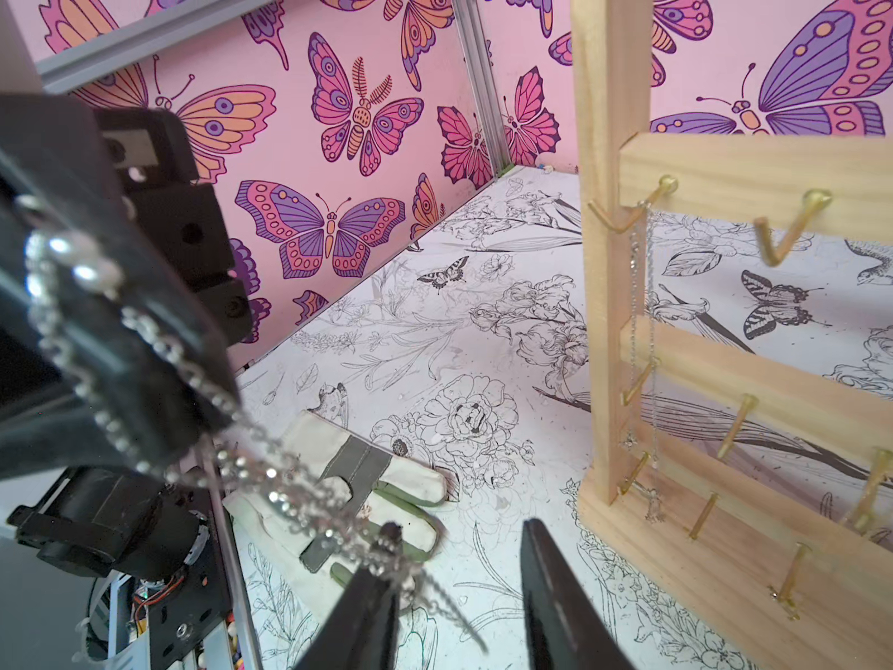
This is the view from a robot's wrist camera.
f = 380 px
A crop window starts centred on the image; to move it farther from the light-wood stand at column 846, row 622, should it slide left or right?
left
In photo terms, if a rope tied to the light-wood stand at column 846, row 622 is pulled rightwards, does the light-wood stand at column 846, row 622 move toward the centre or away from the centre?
away from the centre
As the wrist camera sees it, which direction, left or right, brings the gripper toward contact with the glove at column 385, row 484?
left
